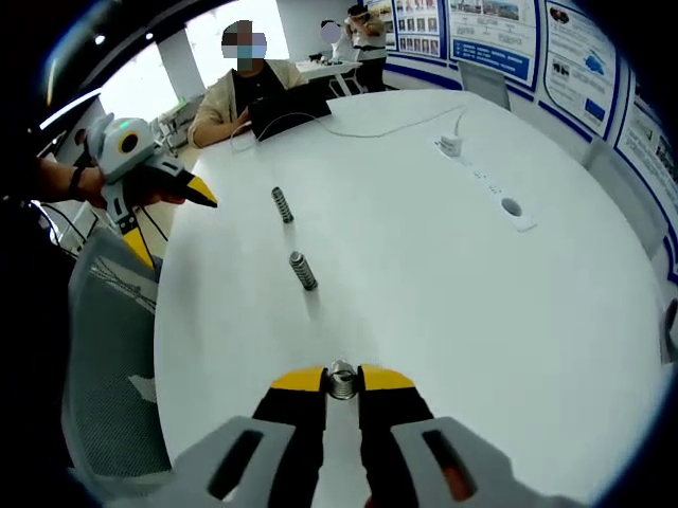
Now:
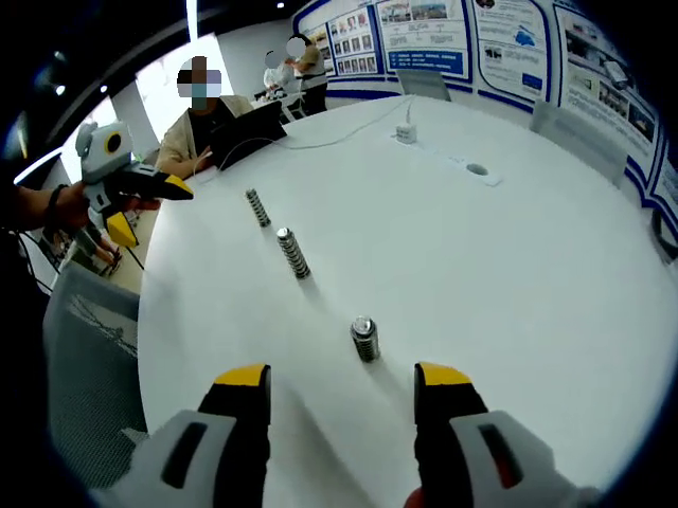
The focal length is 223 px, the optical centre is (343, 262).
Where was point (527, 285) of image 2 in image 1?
[509, 352]
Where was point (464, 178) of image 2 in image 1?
[496, 212]
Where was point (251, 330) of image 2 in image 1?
[257, 327]
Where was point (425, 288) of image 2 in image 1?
[413, 330]
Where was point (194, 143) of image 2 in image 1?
[235, 105]
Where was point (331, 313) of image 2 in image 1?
[325, 331]
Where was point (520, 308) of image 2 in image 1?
[492, 373]
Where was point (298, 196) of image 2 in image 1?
[325, 195]
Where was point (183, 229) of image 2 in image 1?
hidden
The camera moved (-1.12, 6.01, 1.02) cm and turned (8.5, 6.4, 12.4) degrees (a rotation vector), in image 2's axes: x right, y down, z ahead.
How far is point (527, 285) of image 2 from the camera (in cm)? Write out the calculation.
Match in image 1: (509, 352)
Lens distortion: too large to triangulate
Depth by eye: about 16.8 cm
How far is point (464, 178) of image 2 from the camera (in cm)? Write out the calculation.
Match in image 1: (496, 212)
Lens distortion: too large to triangulate
Depth by eye: about 29.6 cm
